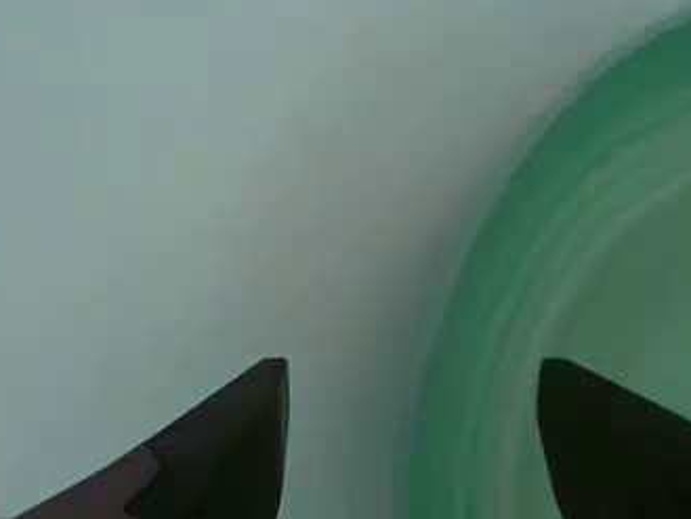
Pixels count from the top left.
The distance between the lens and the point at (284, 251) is 16.1 centimetres.
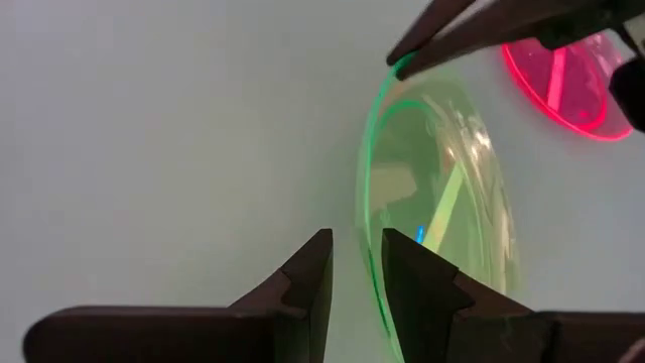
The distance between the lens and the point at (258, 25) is 20.1 centimetres.
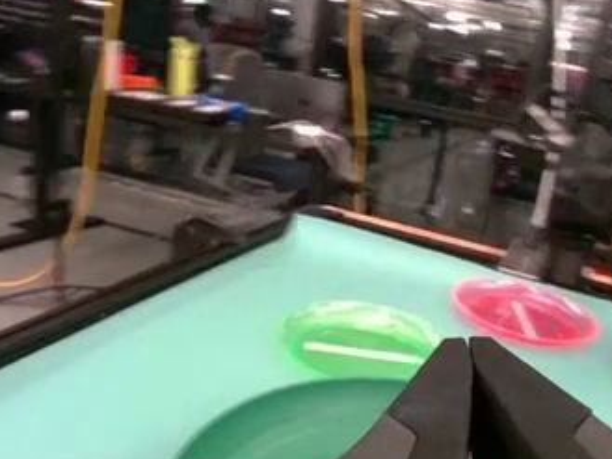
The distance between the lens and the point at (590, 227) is 68.1 centimetres.
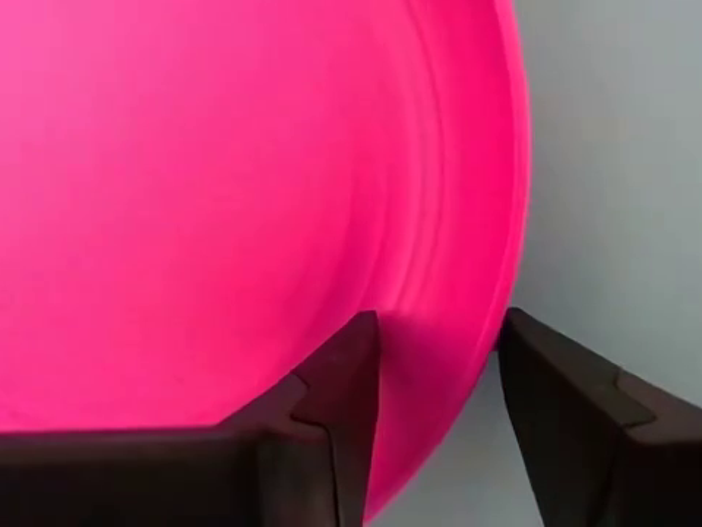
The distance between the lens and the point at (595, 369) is 7.2 centimetres.
